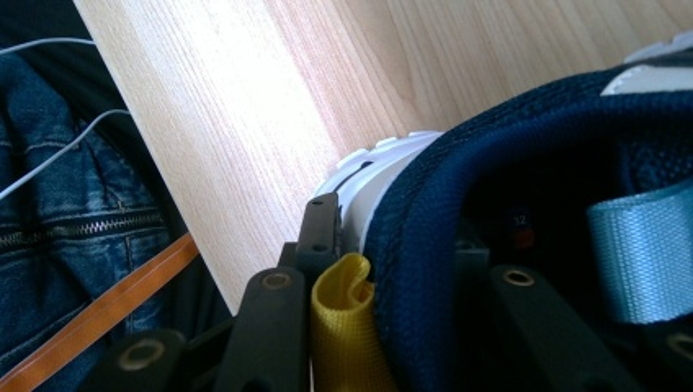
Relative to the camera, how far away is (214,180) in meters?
0.17

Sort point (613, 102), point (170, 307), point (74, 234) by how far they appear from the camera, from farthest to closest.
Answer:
point (170, 307)
point (74, 234)
point (613, 102)

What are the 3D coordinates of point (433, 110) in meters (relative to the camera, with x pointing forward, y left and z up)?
(0.152, -0.038, 0.037)

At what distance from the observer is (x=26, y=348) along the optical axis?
0.615ft

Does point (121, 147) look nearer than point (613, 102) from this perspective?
No

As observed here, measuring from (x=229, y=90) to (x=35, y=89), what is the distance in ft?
0.54

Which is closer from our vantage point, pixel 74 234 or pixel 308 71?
pixel 308 71

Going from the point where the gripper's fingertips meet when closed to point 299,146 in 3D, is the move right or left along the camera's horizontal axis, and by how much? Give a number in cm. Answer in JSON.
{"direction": "left", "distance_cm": 3.0}

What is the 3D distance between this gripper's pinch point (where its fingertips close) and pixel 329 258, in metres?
0.04

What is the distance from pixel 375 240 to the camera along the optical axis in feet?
0.25

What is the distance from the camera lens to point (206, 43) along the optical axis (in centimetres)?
16.4

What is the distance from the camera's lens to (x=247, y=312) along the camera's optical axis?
62 mm

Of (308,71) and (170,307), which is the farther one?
(170,307)

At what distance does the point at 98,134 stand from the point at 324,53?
18.9cm

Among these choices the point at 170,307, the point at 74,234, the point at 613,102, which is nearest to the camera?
the point at 613,102

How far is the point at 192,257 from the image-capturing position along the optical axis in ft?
0.87

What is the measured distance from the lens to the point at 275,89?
161mm

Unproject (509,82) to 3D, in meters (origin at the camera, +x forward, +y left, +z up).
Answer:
(0.147, -0.068, 0.047)

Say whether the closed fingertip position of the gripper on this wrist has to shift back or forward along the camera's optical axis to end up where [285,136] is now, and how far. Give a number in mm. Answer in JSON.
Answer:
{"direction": "forward", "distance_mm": 50}

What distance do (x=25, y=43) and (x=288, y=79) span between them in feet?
0.69

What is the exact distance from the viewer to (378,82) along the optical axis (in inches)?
6.08

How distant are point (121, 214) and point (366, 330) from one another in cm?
23.8

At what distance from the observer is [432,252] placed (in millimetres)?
66

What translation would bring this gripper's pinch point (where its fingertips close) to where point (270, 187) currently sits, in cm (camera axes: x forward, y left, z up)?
(5.3, 4.4, 1.1)

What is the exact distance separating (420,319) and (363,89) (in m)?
0.12

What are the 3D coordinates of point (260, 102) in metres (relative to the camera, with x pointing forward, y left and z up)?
(0.163, 0.039, 0.043)

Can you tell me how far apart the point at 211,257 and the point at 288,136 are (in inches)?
2.77
